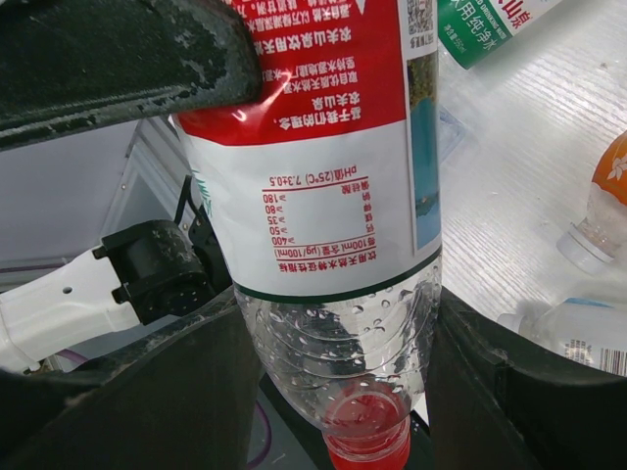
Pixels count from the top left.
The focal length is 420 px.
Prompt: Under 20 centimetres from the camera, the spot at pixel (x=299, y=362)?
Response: yes

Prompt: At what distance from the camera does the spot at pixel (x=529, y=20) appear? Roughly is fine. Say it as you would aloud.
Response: twenty-seven centimetres

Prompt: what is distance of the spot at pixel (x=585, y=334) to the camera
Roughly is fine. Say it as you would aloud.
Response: twenty-three centimetres

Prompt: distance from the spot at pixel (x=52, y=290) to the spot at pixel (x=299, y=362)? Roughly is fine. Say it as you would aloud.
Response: thirty-two centimetres

